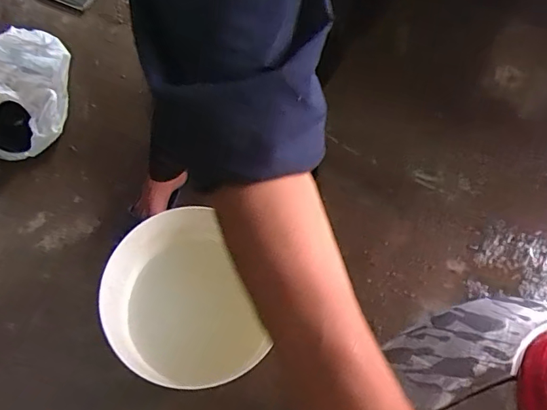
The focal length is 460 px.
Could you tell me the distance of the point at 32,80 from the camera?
1.268 meters

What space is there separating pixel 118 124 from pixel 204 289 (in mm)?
599

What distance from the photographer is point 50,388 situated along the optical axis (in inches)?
37.66

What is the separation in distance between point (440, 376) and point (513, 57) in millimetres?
1307

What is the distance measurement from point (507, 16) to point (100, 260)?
4.451 feet

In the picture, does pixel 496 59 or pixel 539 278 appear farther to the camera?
pixel 496 59

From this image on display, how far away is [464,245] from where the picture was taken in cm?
117.1

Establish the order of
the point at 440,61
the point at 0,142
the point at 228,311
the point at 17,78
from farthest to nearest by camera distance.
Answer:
the point at 440,61, the point at 17,78, the point at 0,142, the point at 228,311

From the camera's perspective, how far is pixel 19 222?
1.043 metres

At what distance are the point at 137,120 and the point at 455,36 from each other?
0.961 meters

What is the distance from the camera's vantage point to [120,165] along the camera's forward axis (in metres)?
1.240

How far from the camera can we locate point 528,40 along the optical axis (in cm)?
139.7

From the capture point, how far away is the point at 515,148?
4.251 ft

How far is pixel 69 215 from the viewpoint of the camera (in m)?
1.117

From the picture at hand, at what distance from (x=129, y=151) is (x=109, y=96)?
0.165 meters

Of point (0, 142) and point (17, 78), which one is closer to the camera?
point (0, 142)

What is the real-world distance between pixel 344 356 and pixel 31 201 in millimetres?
1041

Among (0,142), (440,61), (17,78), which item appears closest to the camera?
(0,142)

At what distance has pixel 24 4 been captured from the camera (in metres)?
1.295

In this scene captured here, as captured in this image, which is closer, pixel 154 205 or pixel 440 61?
pixel 154 205

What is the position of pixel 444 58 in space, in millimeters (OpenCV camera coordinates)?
(494, -424, 1344)

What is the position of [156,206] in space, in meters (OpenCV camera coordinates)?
(-0.272, 0.004, 1.051)

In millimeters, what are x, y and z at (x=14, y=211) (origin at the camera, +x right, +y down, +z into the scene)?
(-604, 15, 1046)
